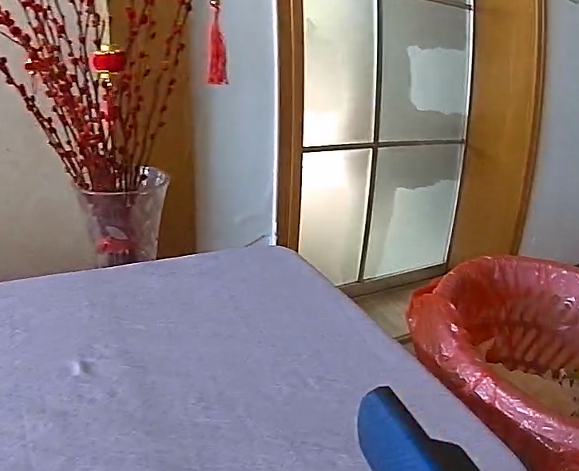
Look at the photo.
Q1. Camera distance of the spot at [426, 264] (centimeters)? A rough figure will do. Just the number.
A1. 196

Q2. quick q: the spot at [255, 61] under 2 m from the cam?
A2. yep

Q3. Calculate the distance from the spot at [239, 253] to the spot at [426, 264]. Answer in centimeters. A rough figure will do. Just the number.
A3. 156

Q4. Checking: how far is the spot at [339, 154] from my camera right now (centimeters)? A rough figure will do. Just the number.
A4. 155

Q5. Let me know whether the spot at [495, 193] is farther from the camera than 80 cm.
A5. yep

